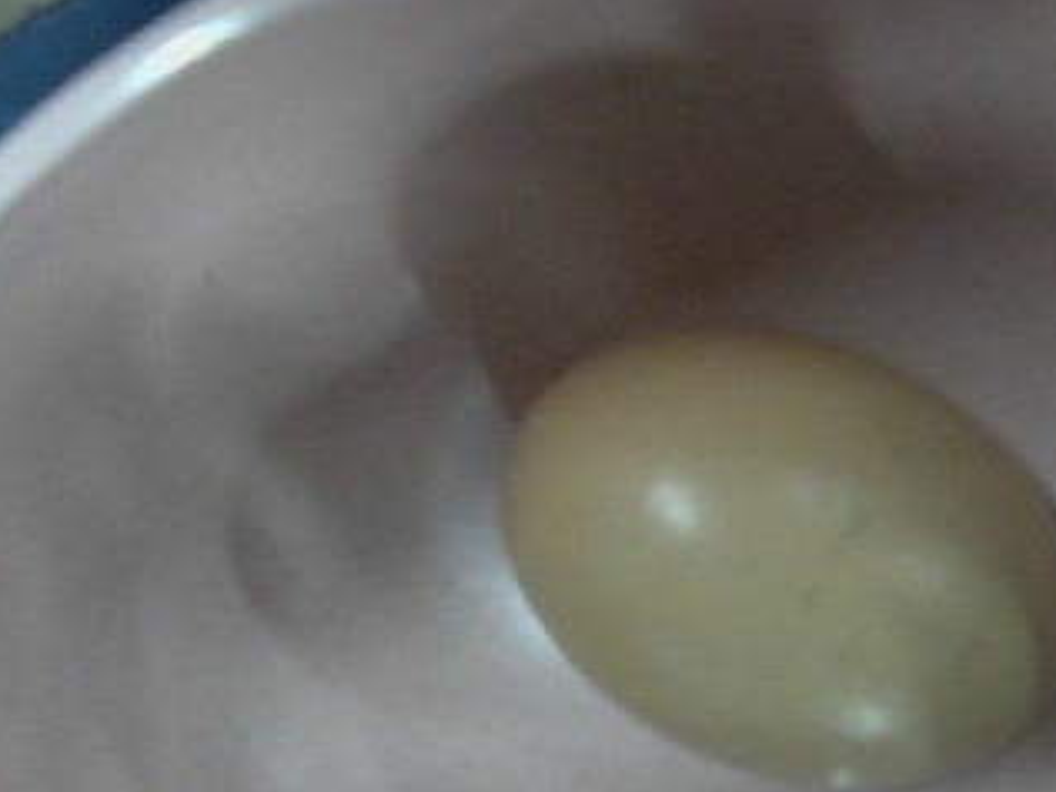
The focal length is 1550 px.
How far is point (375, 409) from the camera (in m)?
0.163
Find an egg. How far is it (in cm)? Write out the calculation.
Location: (766, 536)
Edge pixels: (738, 763), (849, 353)
Size in the image = √((849 - 738)² + (763 - 353)²) = 425 px
Real size ≈ 4.1 cm
Distance from the camera = focal length · real size / size in the image = 1550 · 4.1 / 425 = 15.0 cm
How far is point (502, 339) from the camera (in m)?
0.162
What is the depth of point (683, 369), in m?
0.142
